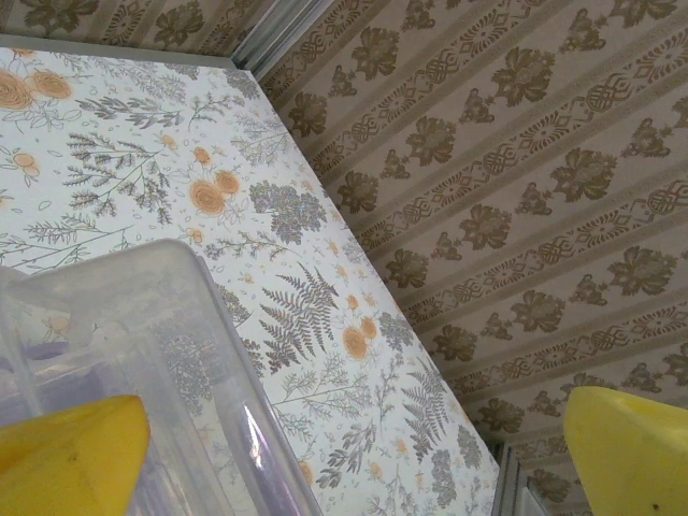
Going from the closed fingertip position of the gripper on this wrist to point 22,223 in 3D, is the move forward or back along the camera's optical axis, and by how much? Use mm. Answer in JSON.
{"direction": "forward", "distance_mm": 199}

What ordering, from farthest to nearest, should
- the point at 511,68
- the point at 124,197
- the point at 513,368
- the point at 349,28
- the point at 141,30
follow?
the point at 513,368 → the point at 349,28 → the point at 511,68 → the point at 141,30 → the point at 124,197

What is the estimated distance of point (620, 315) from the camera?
1.773 ft

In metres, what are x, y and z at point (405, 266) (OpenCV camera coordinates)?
(0.090, 0.011, 0.652)

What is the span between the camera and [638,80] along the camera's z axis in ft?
1.492

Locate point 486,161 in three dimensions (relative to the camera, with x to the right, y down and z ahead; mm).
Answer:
(183, -128, 551)

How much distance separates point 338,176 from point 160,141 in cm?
29.0

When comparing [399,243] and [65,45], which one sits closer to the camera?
[65,45]

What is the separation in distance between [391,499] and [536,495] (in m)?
0.378

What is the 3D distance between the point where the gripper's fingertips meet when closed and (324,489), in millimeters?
339

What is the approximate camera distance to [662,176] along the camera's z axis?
1.553ft

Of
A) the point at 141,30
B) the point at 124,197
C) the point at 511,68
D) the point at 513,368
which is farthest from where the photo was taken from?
the point at 513,368

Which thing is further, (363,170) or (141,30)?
(363,170)

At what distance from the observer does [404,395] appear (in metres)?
0.537

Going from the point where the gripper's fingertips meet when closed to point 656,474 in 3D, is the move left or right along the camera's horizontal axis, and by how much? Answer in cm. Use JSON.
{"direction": "right", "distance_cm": 4.8}

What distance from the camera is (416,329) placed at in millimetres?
682

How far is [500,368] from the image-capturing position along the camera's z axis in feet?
2.095

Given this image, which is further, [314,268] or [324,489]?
[314,268]

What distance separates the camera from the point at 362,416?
462 millimetres

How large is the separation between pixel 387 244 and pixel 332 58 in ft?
0.929

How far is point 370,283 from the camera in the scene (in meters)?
0.593

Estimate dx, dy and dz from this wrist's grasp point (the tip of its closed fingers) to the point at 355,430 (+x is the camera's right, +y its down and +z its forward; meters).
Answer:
(0.006, 0.149, 0.351)

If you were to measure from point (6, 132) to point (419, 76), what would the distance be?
0.451 meters

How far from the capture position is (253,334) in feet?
1.315

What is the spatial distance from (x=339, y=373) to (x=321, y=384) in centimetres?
3.3

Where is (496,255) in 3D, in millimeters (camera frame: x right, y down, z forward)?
(208, -5, 586)

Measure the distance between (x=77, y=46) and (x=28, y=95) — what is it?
11.2 cm
